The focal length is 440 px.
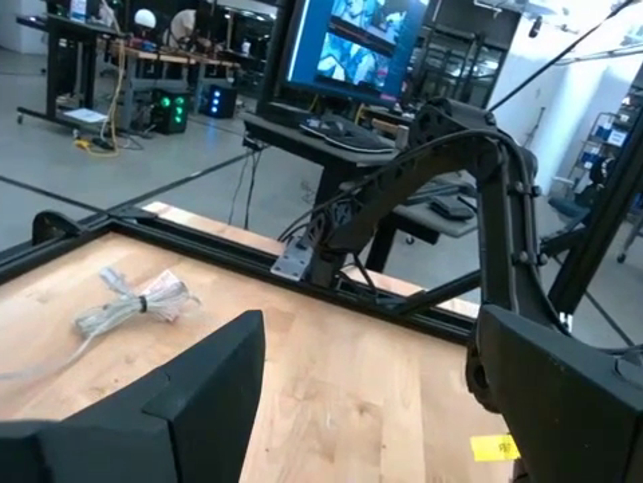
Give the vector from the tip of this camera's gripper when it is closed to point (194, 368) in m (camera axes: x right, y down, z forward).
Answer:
(-0.033, 0.001, -0.035)

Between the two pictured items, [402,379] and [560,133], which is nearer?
[402,379]

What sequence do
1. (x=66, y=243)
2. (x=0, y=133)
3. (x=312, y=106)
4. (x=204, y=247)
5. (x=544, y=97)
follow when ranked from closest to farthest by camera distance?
1. (x=66, y=243)
2. (x=204, y=247)
3. (x=312, y=106)
4. (x=0, y=133)
5. (x=544, y=97)

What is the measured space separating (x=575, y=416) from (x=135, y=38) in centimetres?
521.2

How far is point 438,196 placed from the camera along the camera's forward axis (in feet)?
3.945

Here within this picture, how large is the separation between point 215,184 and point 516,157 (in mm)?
3636

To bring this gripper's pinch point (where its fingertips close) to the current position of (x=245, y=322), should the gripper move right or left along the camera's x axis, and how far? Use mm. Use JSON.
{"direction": "left", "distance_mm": 29}

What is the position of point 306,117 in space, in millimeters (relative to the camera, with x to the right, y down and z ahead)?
(-47, -383, 1346)

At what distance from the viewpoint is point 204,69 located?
5.560m

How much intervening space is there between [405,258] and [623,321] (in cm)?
187.5

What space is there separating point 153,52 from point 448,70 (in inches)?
130.74

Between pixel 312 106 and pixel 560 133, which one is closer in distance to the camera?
pixel 312 106

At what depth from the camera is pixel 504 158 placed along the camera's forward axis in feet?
1.276

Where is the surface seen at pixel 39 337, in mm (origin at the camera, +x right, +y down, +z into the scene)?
(-304, 103, 467)

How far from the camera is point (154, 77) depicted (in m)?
4.957

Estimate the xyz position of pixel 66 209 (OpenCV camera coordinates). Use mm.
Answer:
(-1584, -195, 2700)

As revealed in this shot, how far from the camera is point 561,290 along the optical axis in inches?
24.99

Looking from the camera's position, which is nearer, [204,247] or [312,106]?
[204,247]

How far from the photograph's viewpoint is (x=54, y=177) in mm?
3086

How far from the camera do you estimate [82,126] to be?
394.9 cm

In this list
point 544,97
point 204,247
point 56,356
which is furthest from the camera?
point 544,97

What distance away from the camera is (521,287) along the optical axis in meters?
0.364

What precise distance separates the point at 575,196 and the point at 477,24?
2.331 metres

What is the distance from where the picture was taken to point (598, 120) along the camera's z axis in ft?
16.180

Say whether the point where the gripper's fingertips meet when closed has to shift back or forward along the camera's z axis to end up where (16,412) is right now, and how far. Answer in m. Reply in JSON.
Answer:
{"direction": "forward", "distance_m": 0.270}

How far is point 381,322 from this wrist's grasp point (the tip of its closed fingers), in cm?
59.2

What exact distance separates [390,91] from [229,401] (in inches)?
67.23
